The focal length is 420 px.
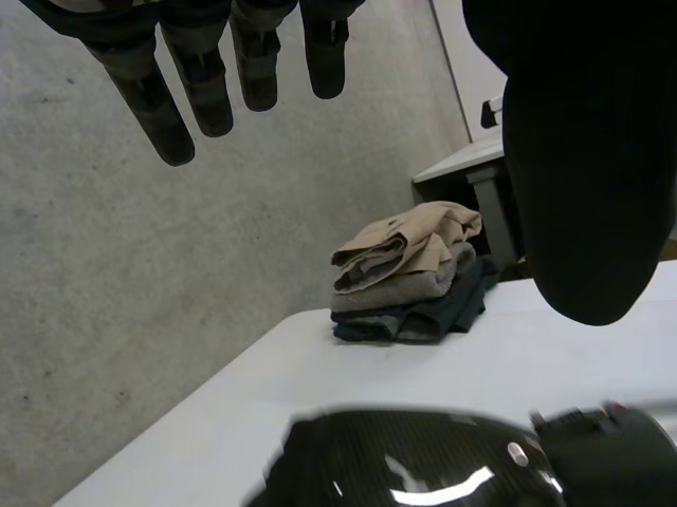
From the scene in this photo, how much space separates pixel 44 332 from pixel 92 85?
0.429m

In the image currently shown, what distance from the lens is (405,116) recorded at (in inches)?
68.98

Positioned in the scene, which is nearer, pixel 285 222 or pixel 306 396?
pixel 306 396

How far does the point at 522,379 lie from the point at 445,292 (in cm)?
18.1

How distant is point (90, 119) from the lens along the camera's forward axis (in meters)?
0.709

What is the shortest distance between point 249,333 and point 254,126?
1.651 feet

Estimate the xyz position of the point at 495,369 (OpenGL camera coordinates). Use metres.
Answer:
(0.190, -0.137, -0.503)

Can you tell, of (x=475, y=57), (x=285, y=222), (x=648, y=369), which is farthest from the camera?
(x=475, y=57)

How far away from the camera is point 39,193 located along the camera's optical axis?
0.632 m

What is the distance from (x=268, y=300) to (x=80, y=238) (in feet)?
1.372

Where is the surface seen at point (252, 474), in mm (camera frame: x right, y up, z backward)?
(-101, -254, -479)

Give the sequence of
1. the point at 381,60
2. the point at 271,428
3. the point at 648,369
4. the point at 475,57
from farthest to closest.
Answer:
the point at 475,57, the point at 381,60, the point at 271,428, the point at 648,369

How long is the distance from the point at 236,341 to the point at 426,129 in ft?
4.704

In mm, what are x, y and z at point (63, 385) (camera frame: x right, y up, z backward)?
(-415, -194, -620)

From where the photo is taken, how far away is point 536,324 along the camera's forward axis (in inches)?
22.17

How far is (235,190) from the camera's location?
942 millimetres

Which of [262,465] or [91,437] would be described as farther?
[91,437]

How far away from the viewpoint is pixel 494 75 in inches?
85.07

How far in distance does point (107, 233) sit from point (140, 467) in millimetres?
377

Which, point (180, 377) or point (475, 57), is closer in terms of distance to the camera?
point (180, 377)

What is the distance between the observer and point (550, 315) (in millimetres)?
569

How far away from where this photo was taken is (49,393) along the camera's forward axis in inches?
23.79

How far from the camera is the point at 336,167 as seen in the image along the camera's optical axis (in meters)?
1.282
